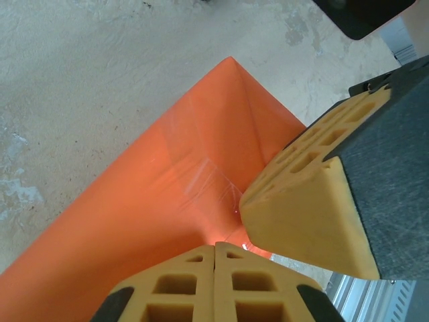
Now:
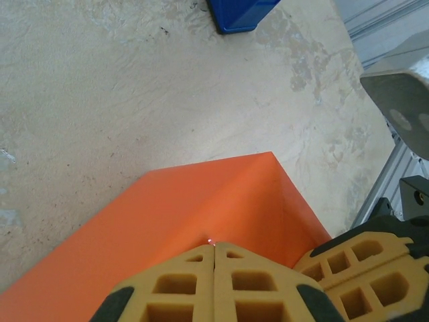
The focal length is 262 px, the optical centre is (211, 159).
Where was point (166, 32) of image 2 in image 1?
[149, 6]
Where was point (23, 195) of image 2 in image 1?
[40, 173]
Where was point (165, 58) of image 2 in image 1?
[152, 31]
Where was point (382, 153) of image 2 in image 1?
hidden
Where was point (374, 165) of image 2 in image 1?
hidden
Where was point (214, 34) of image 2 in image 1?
[198, 1]
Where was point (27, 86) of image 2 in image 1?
[26, 74]
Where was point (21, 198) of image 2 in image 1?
[38, 175]
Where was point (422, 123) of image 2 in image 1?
moved
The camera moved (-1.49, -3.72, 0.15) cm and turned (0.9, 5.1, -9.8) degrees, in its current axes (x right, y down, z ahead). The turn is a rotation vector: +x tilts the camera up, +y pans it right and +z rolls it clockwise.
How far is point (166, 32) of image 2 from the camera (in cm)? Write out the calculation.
In image 1: (149, 6)
Lens distortion: small
With the camera's turn undone = (149, 6) rotated by (-0.9, -5.1, 9.8) degrees = (152, -2)
Disparity in y = -2 - 32 = -34 px
Pixels from centre = -2 - 159 = -161 px
Depth = (focal length × move down - pixels from centre × move ahead) / disparity = (262 × (-3.72) - (-161) × 0.15) / (-34) = (-974.64 - (-24.15)) / (-34) = -950.49 / (-34) = 28.0 cm
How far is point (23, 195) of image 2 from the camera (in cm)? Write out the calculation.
In image 1: (40, 173)
Lens distortion: small
With the camera's turn undone = (40, 173) rotated by (-0.9, -5.1, 9.8) degrees = (4, 145)
Disparity in y = 145 - 195 = -50 px
Pixels from centre = 145 - 159 = -14 px
Depth = (focal length × move down - pixels from centre × move ahead) / disparity = (262 × (-3.72) - (-14) × 0.15) / (-50) = (-974.64 - (-2.1)) / (-50) = -972.54 / (-50) = 19.5 cm
